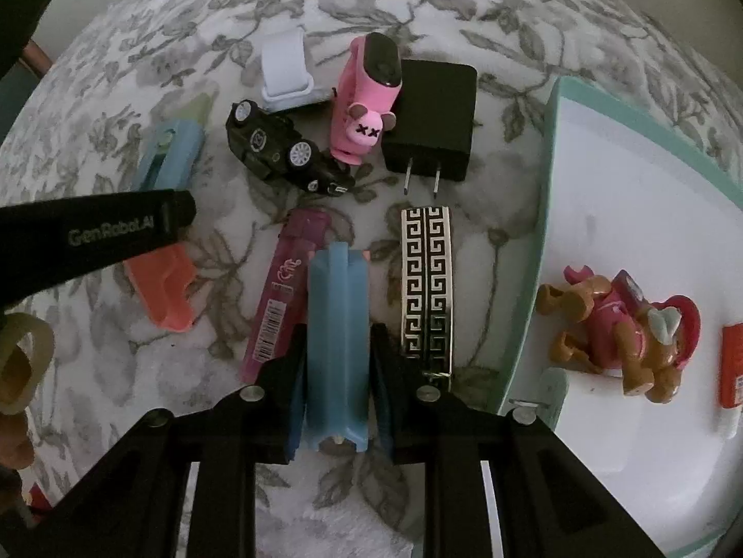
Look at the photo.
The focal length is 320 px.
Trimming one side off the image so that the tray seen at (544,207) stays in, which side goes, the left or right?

left

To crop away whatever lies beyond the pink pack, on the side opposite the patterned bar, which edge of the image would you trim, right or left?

left

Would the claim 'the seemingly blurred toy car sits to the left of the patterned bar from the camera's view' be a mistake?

no

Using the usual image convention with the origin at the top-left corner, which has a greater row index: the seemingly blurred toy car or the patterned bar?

the patterned bar

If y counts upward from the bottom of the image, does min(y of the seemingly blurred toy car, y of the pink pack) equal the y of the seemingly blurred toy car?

no

